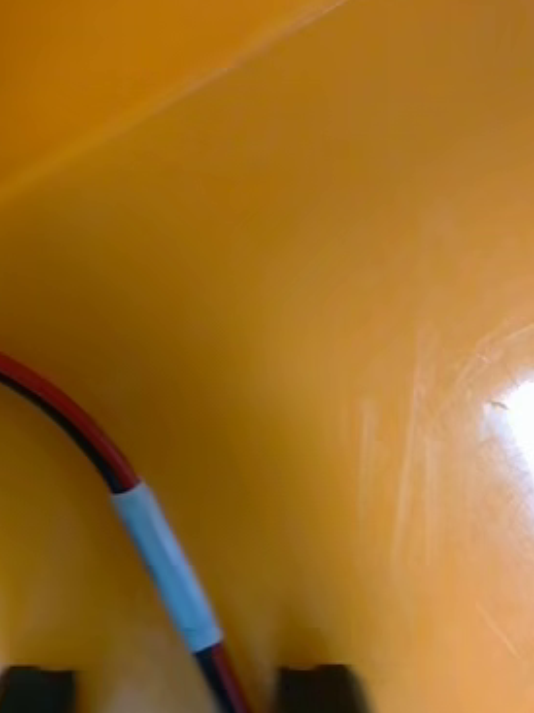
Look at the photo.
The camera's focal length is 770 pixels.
Operator: What depth does the camera see the point at column 101, row 103 at, in centimeters? No need to be exact.
Robot: About 9 cm from the camera.
Operator: Quick one: depth of the point at column 352, row 24, in centimeters? No need to be exact.
Robot: Roughly 9 cm from the viewpoint.
Operator: Estimate the true distance between the point at column 2, row 247 and the point at column 352, row 24. (Unit: centimeters) No need to be exact.
Robot: 5 cm
Operator: Give me the depth of the point at column 2, row 247. (Unit: centimeters) No need to be exact.
Robot: Roughly 9 cm from the viewpoint.
Operator: What is the distance between the camera and the point at column 226, row 150, in centimeters? No need to be exact.
Robot: Around 9 cm.
